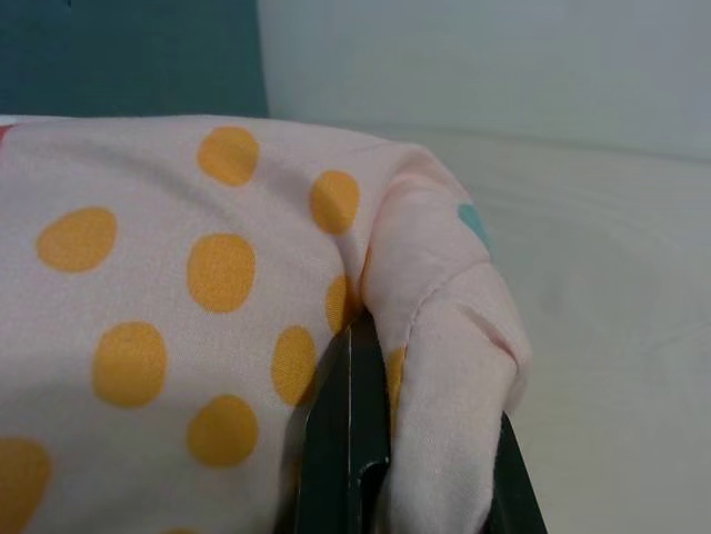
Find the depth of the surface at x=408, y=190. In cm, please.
about 11.4 cm

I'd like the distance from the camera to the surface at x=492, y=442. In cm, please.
about 6.1 cm

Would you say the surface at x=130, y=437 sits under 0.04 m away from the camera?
no

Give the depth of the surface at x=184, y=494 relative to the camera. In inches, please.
about 2.7 in

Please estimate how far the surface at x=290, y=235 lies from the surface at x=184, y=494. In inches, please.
about 2.0 in

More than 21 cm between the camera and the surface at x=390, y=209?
no

